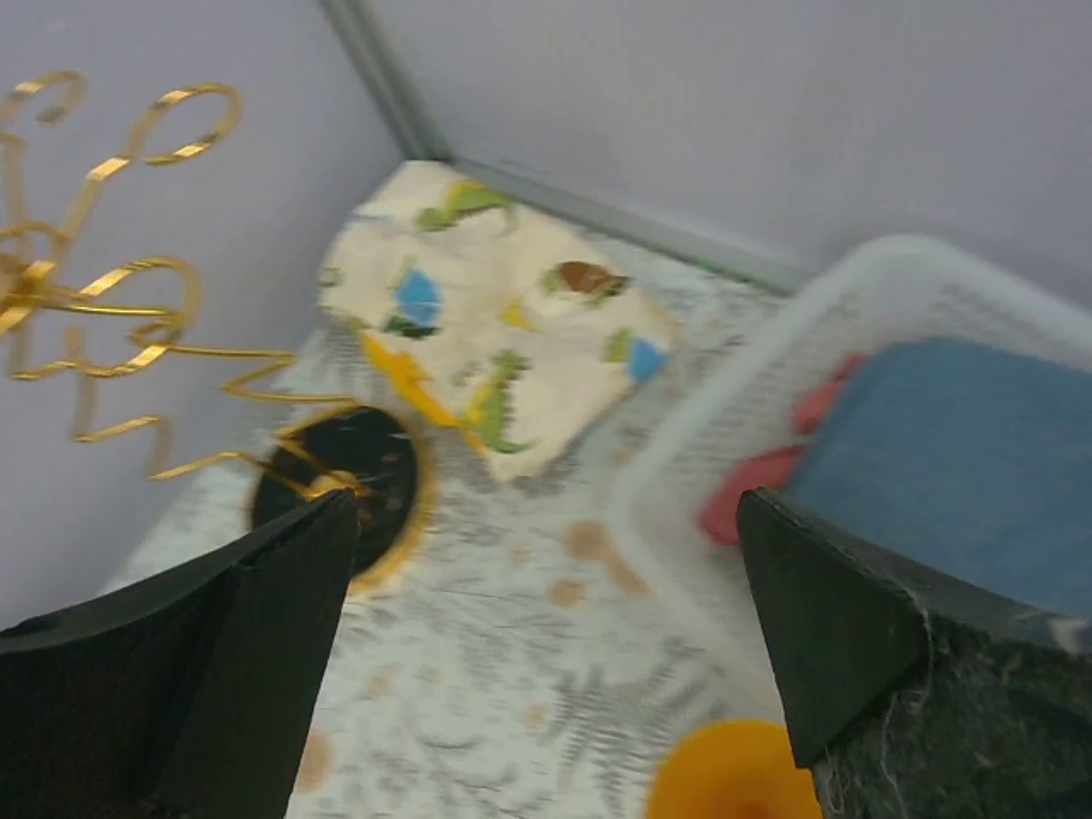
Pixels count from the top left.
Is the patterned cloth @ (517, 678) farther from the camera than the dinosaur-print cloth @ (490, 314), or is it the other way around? Looks like the dinosaur-print cloth.
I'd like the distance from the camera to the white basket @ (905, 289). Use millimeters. It's about 402 mm away.
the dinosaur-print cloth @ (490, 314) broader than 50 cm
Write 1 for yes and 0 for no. 0
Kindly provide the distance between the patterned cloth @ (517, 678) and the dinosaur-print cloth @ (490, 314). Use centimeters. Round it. Best guess: 27 cm.
